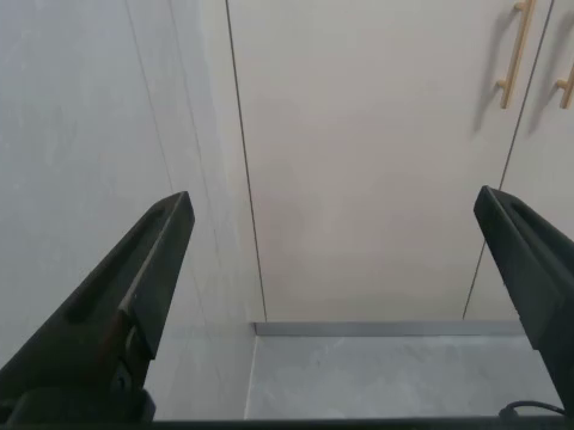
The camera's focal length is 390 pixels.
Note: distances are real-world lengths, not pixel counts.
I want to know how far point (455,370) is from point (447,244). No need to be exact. Around 30 centimeters.
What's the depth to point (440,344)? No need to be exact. Roughly 88 centimeters from the viewpoint.
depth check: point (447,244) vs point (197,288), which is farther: My answer is point (447,244).
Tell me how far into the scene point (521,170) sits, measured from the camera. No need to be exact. Roughly 64 centimeters.
